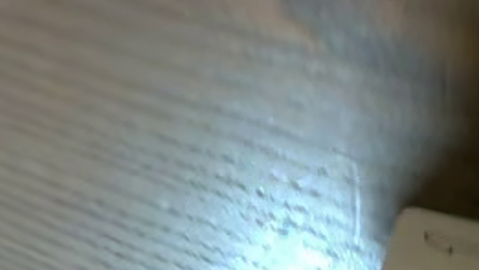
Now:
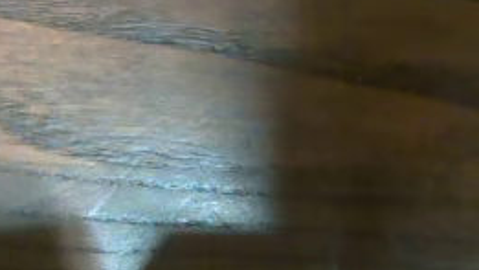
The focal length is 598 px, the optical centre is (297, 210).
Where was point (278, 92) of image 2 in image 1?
out of view
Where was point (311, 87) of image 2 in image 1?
out of view
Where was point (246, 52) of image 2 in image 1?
out of view
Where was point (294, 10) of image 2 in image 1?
out of view
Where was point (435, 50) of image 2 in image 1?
out of view
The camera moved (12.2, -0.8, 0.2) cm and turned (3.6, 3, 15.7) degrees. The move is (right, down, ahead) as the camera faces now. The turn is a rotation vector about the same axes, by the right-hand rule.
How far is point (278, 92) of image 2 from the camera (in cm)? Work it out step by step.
Same point in image 1: out of view, so can't triangulate
Depth ≈ 9.2 cm
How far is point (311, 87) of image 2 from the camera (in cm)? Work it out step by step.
Same point in image 1: out of view, so can't triangulate
Depth ≈ 9.1 cm
